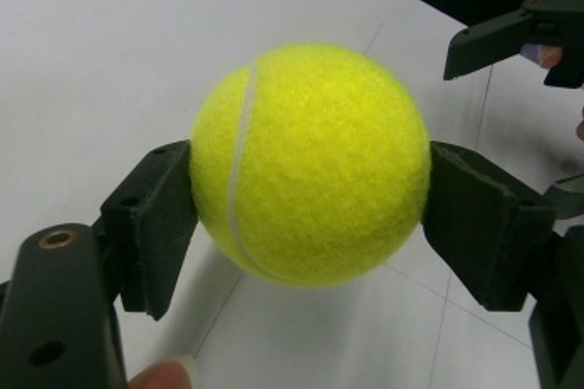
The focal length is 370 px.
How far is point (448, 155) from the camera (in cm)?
9.7
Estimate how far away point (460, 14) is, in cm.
35.7
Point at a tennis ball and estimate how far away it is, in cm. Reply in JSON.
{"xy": [311, 165], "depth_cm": 8.4}
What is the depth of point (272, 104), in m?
0.085
